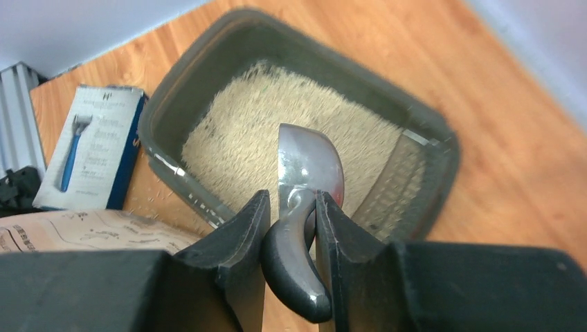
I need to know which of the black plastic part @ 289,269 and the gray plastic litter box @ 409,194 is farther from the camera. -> the gray plastic litter box
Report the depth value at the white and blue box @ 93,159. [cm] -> around 41.9 centimetres
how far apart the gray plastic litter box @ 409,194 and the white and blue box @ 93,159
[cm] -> around 42.2 centimetres
